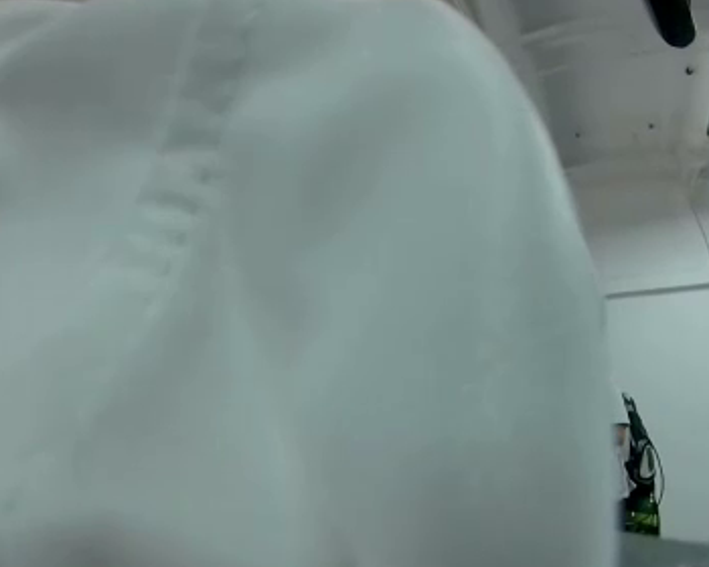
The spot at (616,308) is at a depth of 195cm.
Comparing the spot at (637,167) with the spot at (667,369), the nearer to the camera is the spot at (667,369).
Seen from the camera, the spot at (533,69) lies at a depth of 169cm.
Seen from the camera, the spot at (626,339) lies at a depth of 183cm.
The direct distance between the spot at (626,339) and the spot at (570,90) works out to 191cm.
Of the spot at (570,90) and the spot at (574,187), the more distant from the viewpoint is the spot at (574,187).
